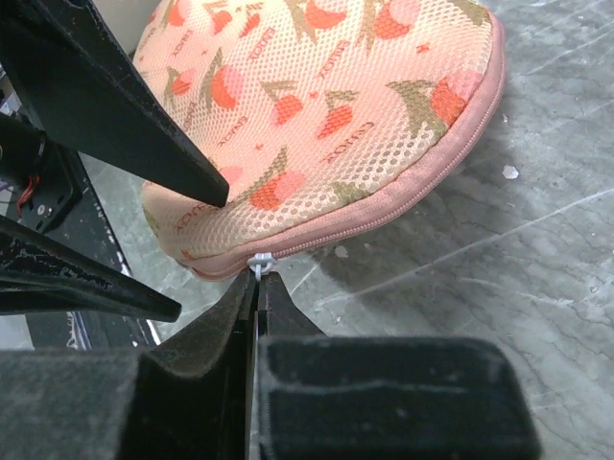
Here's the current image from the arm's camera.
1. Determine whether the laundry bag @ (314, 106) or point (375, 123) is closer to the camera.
point (375, 123)
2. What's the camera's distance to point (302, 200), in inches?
5.6
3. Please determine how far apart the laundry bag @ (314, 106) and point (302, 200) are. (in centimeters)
5.2
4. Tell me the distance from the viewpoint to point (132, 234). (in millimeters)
326
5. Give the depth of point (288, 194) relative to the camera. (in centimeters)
14.7
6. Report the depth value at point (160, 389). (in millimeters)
37
